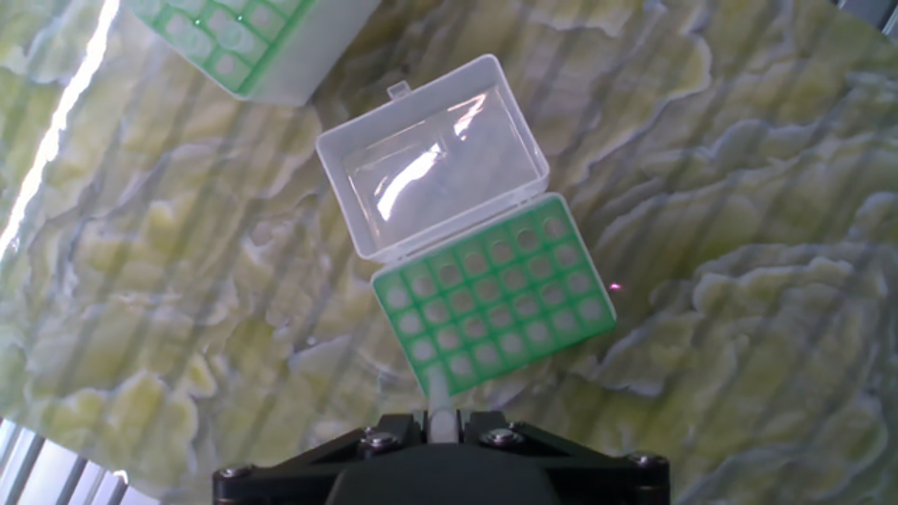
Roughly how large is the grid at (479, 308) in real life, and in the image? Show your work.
Actual span ≈ 12.1 cm
Edge pixels: (402, 344), (589, 258)
Apparent span = √((589 − 402)² + (344 − 258)²) = 206 px
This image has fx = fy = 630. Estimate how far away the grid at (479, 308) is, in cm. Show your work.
Distance from the camera = focal length × actual span / apparent span = 630 × 12.1 / 206 = 37.0 cm
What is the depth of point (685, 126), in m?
0.48
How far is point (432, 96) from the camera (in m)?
0.41
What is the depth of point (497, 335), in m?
0.37
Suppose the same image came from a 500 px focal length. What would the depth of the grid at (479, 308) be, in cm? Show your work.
Distance from the camera = focal length × actual span / apparent span = 500 × 12.1 / 206 = 29.4 cm
